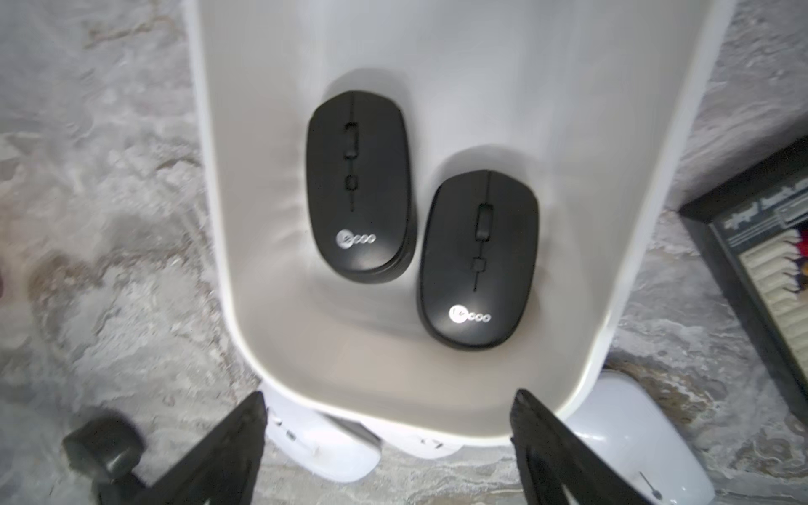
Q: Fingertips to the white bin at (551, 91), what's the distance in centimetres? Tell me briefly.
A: 15.5 cm from the fingertips.
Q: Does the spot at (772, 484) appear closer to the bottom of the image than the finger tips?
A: Yes.
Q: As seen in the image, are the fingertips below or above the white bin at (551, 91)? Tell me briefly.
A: In the image, the fingertips are below the white bin at (551, 91).
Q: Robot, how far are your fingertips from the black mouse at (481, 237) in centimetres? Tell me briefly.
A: I'd put it at 8.5 cm.
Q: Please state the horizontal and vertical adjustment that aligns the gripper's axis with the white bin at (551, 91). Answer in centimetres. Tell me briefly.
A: Go 8.0 cm to the right and 9.0 cm up.
